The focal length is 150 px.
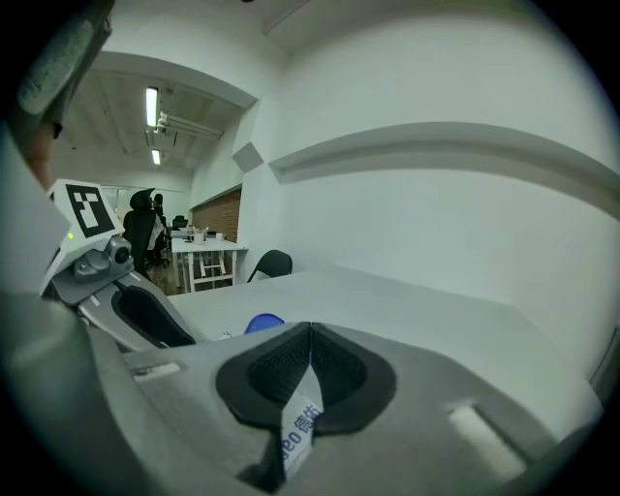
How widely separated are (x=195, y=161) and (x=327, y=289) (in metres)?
5.83

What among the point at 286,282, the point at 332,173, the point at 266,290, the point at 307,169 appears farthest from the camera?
the point at 307,169

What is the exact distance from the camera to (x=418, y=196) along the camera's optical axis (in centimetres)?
57.1

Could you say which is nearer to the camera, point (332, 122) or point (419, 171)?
point (419, 171)

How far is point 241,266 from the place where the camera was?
50.44 inches

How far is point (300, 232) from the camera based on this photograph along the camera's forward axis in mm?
1041

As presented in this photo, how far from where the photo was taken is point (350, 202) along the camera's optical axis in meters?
0.79

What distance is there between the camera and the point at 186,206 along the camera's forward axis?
4.07 meters

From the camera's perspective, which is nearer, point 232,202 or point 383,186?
point 383,186

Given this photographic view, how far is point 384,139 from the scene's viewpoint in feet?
1.96

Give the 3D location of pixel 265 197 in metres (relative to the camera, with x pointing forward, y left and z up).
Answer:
(1.106, 0.379, 0.414)

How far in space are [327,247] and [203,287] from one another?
196.0 centimetres

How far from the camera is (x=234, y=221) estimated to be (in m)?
1.87

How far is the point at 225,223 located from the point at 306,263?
181.5 cm

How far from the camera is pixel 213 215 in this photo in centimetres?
252.5

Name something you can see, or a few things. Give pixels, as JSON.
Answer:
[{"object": "thin white strip", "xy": [302, 416]}]

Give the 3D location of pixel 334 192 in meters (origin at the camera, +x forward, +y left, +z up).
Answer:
(0.853, -0.131, 0.344)

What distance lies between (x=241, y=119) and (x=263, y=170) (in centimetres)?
73.2
